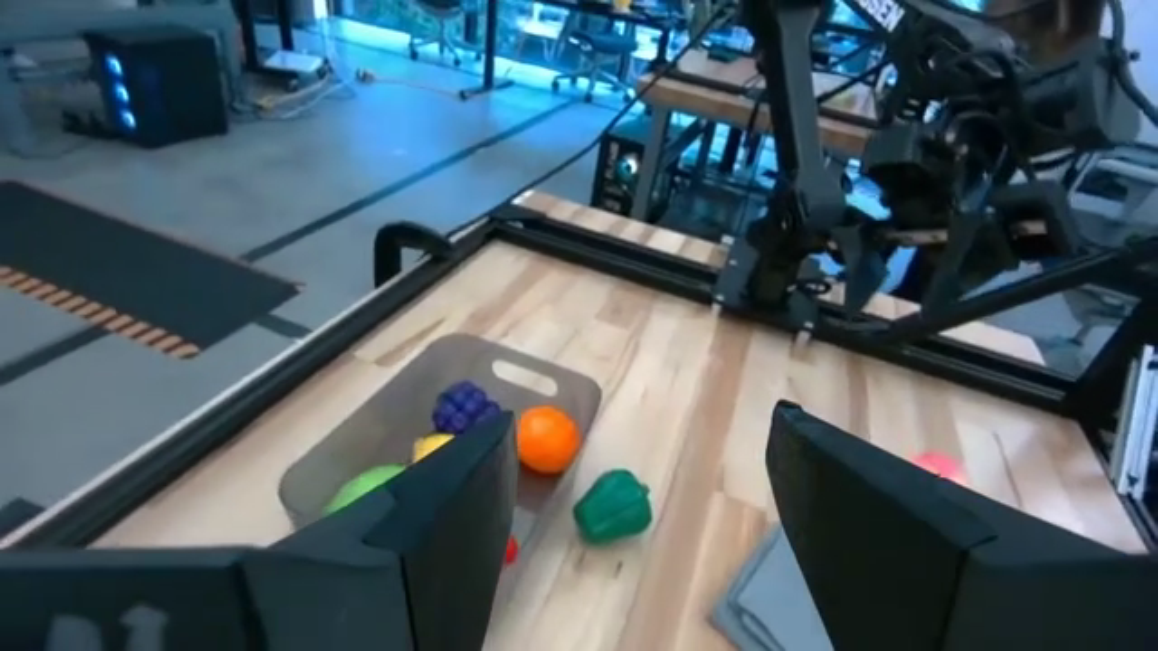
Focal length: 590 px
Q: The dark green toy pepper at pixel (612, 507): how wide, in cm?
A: 5.3cm.
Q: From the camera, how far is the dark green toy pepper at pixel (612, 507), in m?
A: 0.404m.
